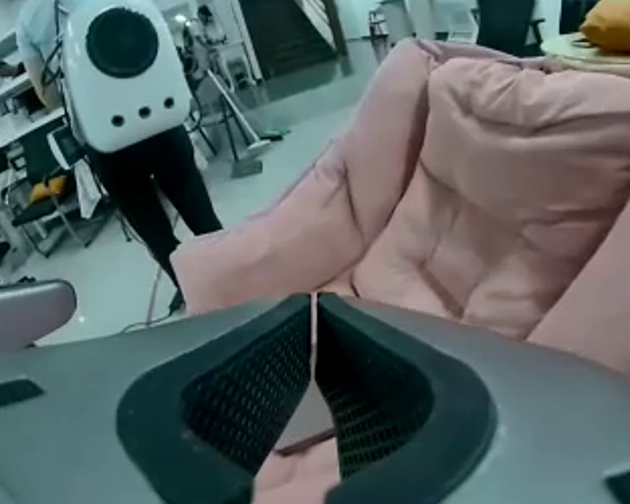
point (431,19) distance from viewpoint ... 2.918 metres
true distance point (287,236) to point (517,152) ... 0.424 metres
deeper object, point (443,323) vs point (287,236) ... point (287,236)
